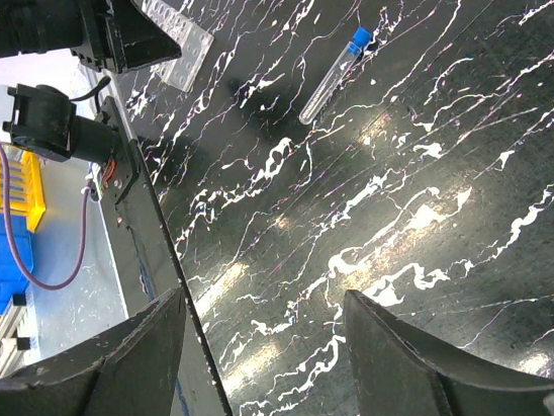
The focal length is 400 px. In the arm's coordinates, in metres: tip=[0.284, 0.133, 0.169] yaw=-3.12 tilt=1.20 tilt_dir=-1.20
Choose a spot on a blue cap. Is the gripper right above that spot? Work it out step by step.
Blue cap: at (361, 40)
Spot straight below the gripper: (425, 308)
Gap right in the image ≈ -0.028 m
Gap up in the image ≈ 0.215 m
Image right, in the arm's axes = (cos(yaw), sin(yaw)) = (cos(-3.12), sin(-3.12)) = (-1.000, -0.022)
Image up, in the arm's axes = (-sin(yaw), cos(yaw)) = (0.022, -1.000)
Move = gap right × image right + gap up × image up = -0.028 × (-1.000, -0.022) + 0.215 × (0.022, -1.000) = (0.033, -0.214) m
Goal = tip + move = (0.284, 0.133) + (0.033, -0.214) = (0.317, -0.081) m
Distance to move = √(0.033² + (-0.214)²) = 0.217 m
Lined up (within 0.02 m)? 0.217 ≥ 0.02, so no
